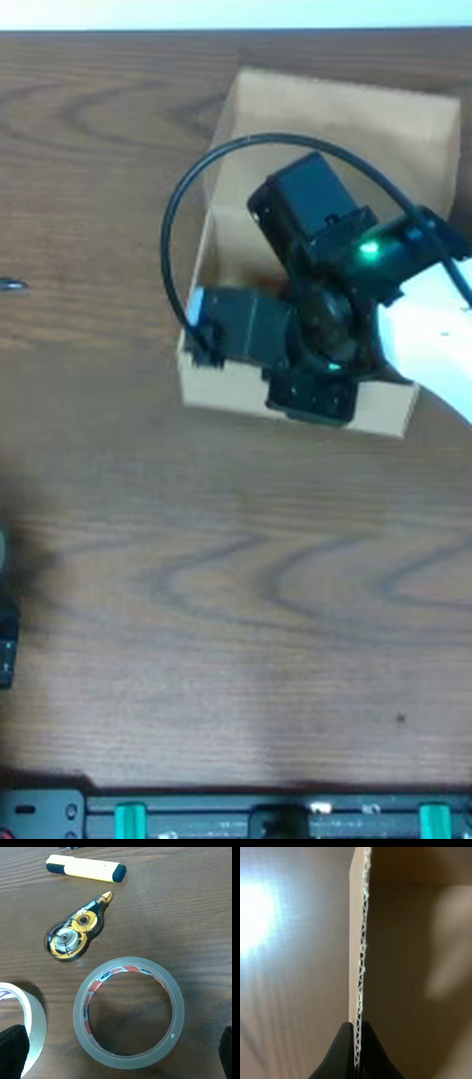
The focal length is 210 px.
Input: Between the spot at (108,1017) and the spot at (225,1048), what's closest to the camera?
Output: The spot at (225,1048)
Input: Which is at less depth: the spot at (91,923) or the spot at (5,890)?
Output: The spot at (91,923)
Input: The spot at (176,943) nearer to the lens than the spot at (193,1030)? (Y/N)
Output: N
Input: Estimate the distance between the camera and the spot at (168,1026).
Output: 171 mm
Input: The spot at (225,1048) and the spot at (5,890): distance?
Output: 339 mm
